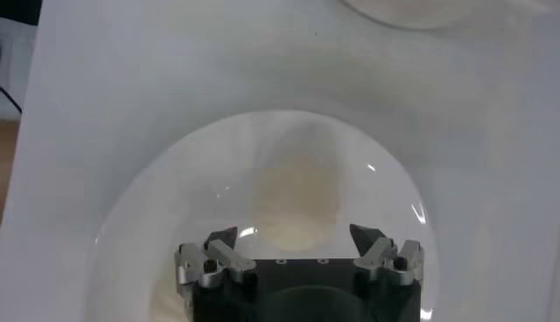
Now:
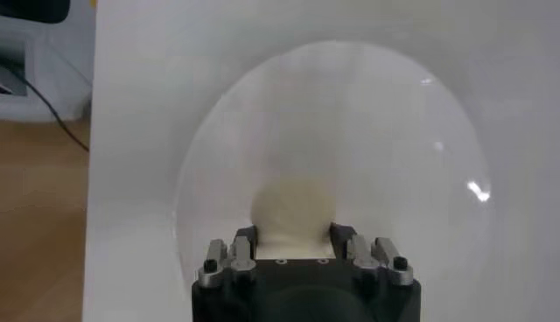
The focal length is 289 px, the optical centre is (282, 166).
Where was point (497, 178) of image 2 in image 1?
[451, 255]
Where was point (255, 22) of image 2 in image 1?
[208, 78]
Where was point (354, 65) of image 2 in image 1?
[306, 133]
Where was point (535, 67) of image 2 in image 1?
[500, 146]
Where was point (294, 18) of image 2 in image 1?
[250, 77]
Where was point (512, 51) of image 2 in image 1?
[477, 127]
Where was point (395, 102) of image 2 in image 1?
[349, 173]
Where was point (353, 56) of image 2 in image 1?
[306, 125]
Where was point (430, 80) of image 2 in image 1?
[386, 154]
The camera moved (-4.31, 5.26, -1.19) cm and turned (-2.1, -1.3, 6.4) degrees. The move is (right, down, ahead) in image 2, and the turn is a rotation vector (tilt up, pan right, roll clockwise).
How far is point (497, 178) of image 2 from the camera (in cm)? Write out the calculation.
In image 1: (451, 255)
Lens distortion: small
Without the rotation = (451, 255) rotated by (2.1, 1.3, -6.4) degrees = (467, 225)
Disparity in y = 225 - 178 = 47 px
Pixels from centre = 225 - 166 = 59 px
Depth = (focal length * move down - pixels from centre * move ahead) / disparity = (289 * 5.26 - 59 * (-1.19)) / 47 = (1520.14 - (-70.21)) / 47 = 1590.35 / 47 = 33.8 cm
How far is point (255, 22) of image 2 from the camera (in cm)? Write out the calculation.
In image 1: (208, 78)
Lens distortion: small
Without the rotation = (208, 78) rotated by (2.1, 1.3, -6.4) degrees = (204, 75)
Disparity in y = 75 - 22 = 53 px
Pixels from centre = 75 - 166 = -91 px
Depth = (focal length * move down - pixels from centre * move ahead) / disparity = (289 * 5.26 - (-91) * (-1.19)) / 53 = (1520.14 - 108.29) / 53 = 1411.85 / 53 = 26.6 cm
